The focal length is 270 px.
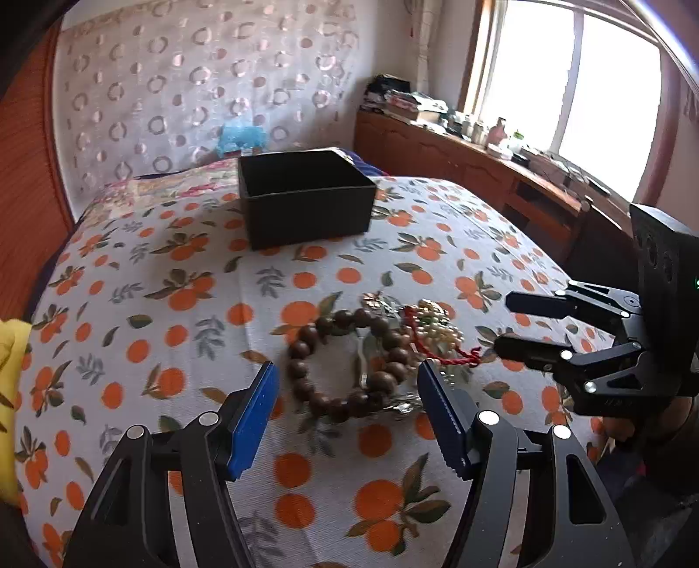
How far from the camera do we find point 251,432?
0.079 m

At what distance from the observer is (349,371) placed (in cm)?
17.1

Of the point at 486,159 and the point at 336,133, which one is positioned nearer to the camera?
the point at 486,159

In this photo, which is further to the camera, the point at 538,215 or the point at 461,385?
the point at 538,215

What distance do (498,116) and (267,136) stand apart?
1.748 m

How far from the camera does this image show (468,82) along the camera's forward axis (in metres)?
1.335

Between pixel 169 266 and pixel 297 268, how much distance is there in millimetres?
127

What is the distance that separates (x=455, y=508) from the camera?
11.1 cm

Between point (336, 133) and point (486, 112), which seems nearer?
point (486, 112)

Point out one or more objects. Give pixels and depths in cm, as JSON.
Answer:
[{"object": "white cloth", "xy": [184, 271], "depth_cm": 21.2}]

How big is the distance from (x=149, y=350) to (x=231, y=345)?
0.067m

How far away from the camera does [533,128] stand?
118.8 centimetres

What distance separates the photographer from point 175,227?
0.842 ft

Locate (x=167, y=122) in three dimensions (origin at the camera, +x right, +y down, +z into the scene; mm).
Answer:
(-1272, -1224, 1260)

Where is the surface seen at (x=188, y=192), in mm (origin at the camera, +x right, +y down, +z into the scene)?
(-693, -451, 946)

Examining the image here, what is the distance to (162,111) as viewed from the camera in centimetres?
117.9

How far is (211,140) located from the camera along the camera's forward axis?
155.7 cm

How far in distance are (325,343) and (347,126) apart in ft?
7.602
